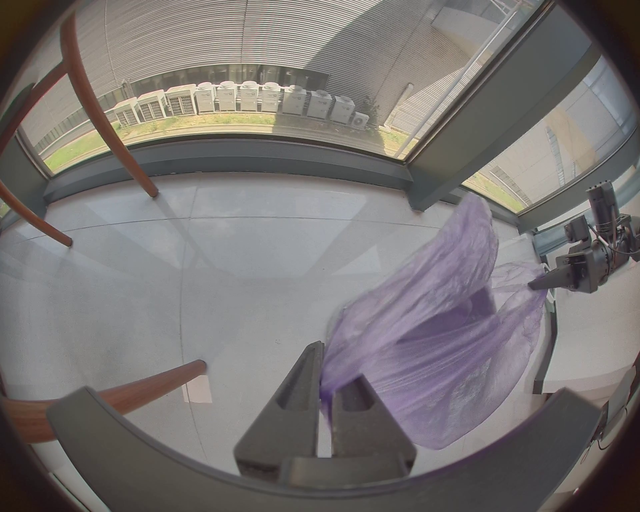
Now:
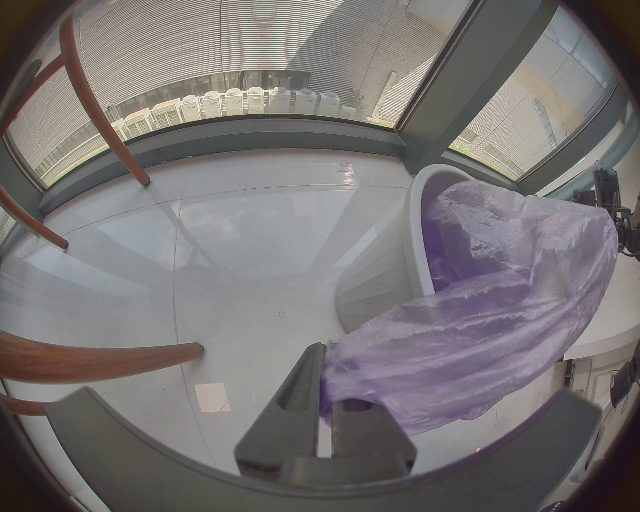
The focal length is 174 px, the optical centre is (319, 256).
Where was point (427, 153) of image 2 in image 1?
[434, 191]
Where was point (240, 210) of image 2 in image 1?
[247, 237]
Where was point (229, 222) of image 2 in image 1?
[235, 247]
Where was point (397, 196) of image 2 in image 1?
[397, 231]
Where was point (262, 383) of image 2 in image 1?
[257, 397]
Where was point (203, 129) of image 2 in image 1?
[214, 145]
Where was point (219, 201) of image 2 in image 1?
[227, 224]
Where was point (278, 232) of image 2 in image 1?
[281, 263]
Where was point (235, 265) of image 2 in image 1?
[239, 291]
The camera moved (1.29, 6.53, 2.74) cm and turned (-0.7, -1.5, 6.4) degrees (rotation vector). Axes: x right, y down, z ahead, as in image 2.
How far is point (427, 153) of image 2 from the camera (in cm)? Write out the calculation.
Match in image 1: (434, 191)
Lens distortion: too large to triangulate
Depth by eye ≈ 40.1 cm
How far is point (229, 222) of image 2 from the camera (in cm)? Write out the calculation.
Match in image 1: (235, 247)
Lens distortion: too large to triangulate
Depth by eye ≈ 31.8 cm
